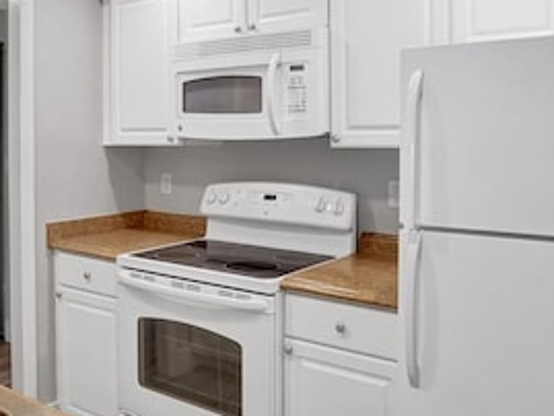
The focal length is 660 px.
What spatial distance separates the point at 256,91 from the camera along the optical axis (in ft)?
9.06

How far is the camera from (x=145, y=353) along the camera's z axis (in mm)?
2835

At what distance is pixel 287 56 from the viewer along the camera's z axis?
105 inches

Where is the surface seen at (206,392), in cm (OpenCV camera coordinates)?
(-28, 71, 269)

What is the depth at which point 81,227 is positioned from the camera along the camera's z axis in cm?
333

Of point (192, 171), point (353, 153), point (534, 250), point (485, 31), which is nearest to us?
point (534, 250)

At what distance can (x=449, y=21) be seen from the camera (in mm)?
2353

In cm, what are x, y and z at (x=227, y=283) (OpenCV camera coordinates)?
(-19, 27, 253)

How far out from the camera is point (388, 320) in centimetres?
222

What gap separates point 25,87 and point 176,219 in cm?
105

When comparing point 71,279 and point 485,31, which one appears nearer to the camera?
point 485,31

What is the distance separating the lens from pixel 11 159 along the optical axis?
121 inches

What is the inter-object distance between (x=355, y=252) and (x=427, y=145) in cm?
103

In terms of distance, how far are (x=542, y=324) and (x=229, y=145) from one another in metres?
1.83

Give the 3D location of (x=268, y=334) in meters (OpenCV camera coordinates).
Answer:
(-0.04, 0.44, 2.45)

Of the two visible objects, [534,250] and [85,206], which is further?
[85,206]

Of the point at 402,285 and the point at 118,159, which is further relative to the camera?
the point at 118,159

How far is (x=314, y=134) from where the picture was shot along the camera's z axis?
265cm

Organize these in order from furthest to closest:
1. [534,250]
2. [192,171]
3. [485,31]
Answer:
[192,171] > [485,31] > [534,250]

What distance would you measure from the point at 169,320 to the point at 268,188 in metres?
0.76

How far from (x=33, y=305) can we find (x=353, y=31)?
6.41ft

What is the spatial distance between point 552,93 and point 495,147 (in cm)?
20

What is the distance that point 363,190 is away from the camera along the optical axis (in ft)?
9.50
